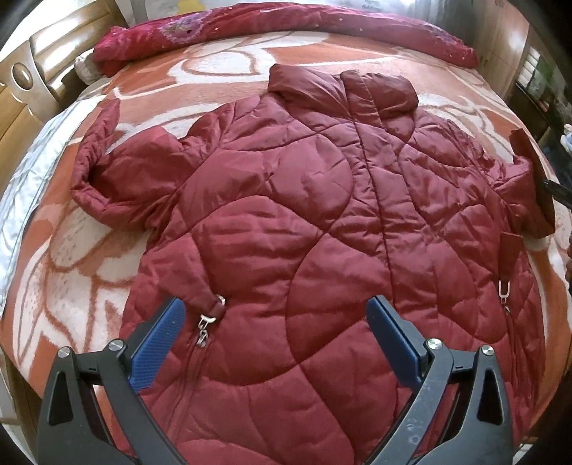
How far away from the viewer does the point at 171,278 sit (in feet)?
0.580

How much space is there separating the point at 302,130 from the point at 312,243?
156 millimetres

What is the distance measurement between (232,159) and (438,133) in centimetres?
29.7

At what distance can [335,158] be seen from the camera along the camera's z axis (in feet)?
0.725

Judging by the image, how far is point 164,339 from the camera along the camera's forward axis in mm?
85

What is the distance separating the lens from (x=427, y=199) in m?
0.193

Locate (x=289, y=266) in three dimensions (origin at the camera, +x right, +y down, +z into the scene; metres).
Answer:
(0.011, 0.026, 0.176)

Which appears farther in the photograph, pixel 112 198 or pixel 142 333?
pixel 112 198

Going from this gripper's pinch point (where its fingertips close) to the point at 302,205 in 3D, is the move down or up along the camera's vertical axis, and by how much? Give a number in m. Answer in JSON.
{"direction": "up", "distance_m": 0.060}

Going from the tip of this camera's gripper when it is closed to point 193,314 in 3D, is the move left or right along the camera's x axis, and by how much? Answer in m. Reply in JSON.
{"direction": "left", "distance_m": 0.067}

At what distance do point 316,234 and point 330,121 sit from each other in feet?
0.577

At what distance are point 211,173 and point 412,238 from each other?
21.5 centimetres

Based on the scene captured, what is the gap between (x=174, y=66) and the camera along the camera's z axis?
50.6cm

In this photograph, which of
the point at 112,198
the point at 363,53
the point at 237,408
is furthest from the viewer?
the point at 363,53

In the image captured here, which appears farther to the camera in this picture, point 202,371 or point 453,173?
point 453,173

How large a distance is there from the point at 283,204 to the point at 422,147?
0.683ft

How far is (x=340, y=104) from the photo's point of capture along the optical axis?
276 millimetres

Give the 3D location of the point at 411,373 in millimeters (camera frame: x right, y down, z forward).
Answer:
(51, 52, 58)

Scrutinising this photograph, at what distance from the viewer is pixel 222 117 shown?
0.285 meters

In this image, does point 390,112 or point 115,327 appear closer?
point 115,327

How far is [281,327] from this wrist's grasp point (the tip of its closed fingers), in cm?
4.4

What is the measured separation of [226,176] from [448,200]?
0.247m

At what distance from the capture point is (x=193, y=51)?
554 millimetres

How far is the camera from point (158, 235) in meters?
0.220

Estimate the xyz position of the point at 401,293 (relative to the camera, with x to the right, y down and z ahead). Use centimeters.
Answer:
(10.5, 5.0, 15.8)

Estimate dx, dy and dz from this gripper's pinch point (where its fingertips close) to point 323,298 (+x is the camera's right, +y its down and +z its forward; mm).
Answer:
(37, 14, 31)

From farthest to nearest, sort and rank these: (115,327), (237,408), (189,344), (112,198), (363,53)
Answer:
(363,53)
(112,198)
(115,327)
(189,344)
(237,408)
